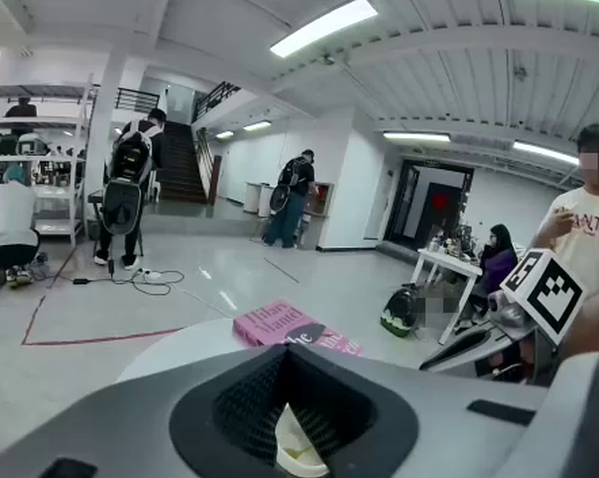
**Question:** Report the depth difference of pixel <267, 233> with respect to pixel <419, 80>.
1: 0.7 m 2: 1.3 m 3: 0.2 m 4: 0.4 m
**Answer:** 2

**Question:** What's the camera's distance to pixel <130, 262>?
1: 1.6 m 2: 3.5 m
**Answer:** 1

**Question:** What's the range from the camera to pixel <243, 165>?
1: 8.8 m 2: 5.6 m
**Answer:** 2

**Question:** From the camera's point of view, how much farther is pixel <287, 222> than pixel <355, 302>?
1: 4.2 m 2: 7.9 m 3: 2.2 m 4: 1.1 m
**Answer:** 4

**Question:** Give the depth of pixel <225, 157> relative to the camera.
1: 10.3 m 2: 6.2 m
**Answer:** 2

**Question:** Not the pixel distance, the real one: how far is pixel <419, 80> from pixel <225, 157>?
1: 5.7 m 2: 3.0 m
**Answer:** 1

